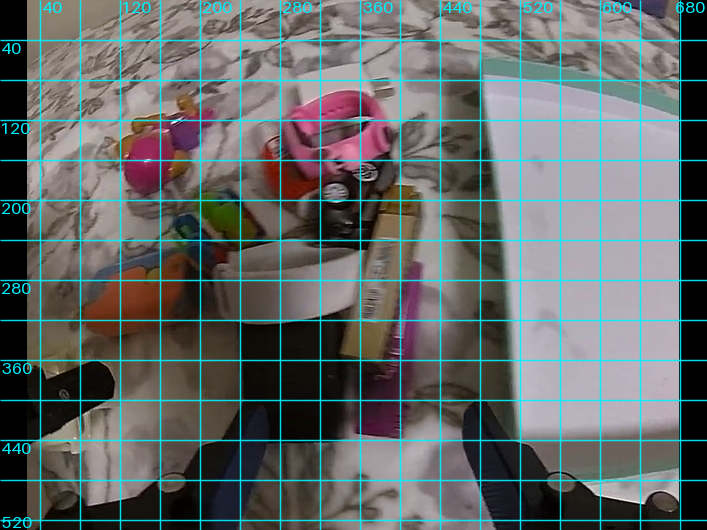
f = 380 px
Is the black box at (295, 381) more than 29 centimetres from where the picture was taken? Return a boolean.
False
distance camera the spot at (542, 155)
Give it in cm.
19.9 centimetres.
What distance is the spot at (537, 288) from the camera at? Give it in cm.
16.6 centimetres.
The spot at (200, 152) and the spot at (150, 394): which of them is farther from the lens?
The spot at (200, 152).
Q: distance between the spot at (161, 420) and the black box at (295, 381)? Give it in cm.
8.5 centimetres.
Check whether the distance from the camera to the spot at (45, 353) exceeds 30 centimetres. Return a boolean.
False
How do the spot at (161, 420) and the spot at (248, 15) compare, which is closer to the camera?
The spot at (161, 420).
